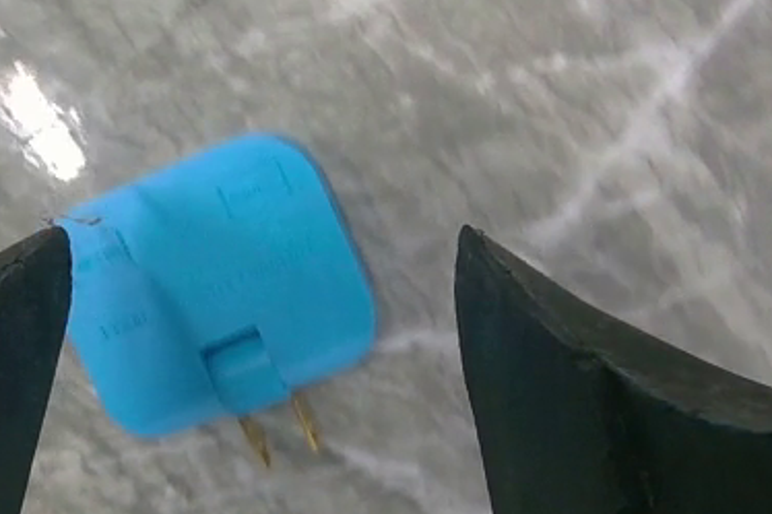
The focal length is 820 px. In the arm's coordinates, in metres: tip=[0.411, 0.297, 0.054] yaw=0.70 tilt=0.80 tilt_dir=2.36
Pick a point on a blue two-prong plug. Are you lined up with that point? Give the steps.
Blue two-prong plug: pixel (221, 296)
Spot straight below the gripper: (270, 228)
Gap right in the picture ≈ -0.011 m
Gap up in the picture ≈ -0.014 m
Picture right, in the arm's axes = (cos(yaw), sin(yaw)) = (cos(0.70), sin(0.70)) = (0.765, 0.644)
Picture up, in the arm's axes = (-sin(yaw), cos(yaw)) = (-0.644, 0.765)
Move = gap right × picture right + gap up × picture up = -0.011 × (0.765, 0.644) + (-0.014) × (-0.644, 0.765) = (0.001, -0.018) m
Target = tip + move = (0.411, 0.297) + (0.001, -0.018) = (0.412, 0.279) m
Length of the move = √(0.001² + (-0.018)²) = 0.018 m
Lined up (within 0.02 m)? 0.018 < 0.02, so yes
